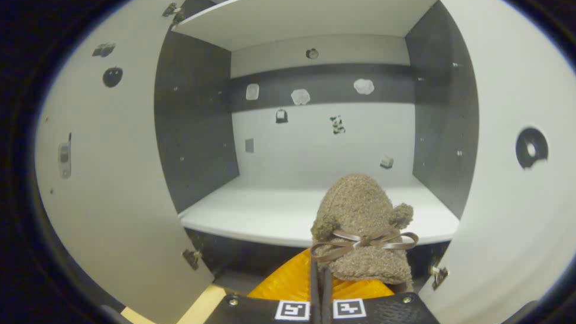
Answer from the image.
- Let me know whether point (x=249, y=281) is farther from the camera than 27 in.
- Nope.
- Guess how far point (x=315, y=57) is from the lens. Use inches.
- 16.6 in.
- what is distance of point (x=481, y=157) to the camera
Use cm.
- 13.9 cm.
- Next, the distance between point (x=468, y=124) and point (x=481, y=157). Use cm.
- 7.0 cm.
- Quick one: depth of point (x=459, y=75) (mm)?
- 167 mm.
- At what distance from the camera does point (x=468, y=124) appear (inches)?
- 6.8 in.
